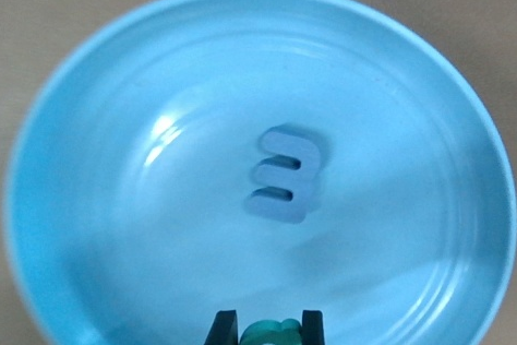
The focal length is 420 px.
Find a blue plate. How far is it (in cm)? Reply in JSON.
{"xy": [141, 236], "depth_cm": 18.3}
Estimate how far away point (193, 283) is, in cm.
19.1
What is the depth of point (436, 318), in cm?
18.8
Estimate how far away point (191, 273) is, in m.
0.189
